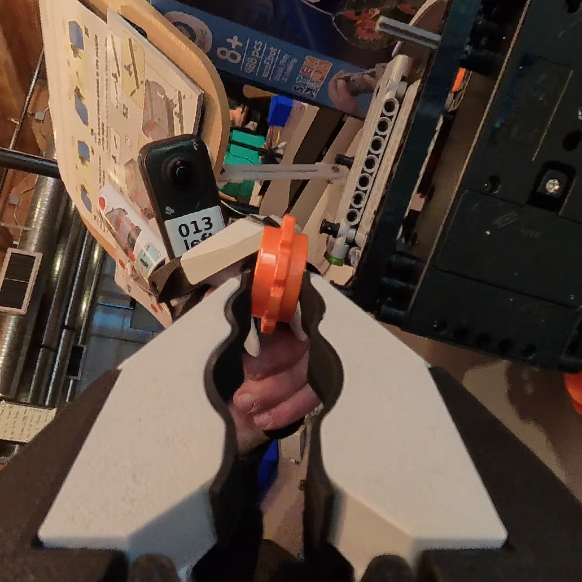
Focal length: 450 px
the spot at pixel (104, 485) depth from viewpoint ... 67 mm
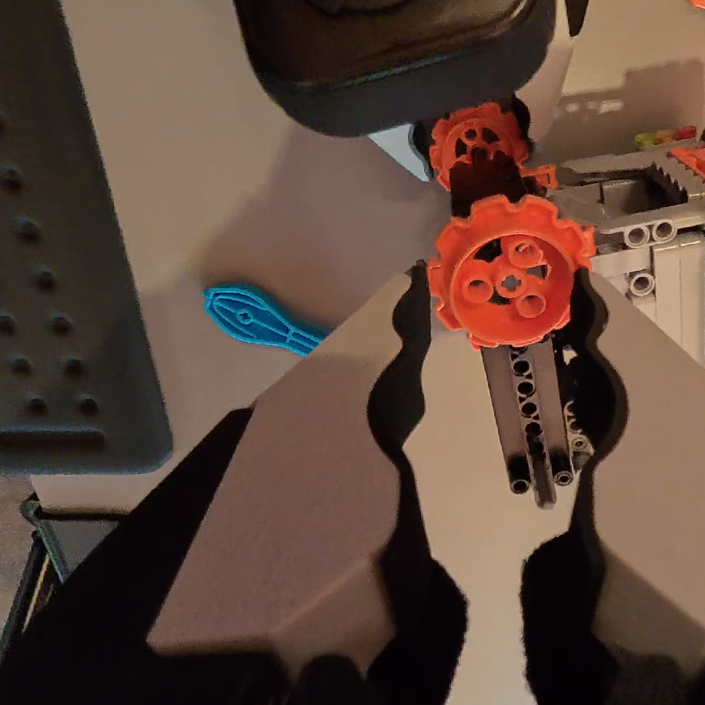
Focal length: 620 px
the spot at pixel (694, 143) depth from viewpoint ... 205 mm
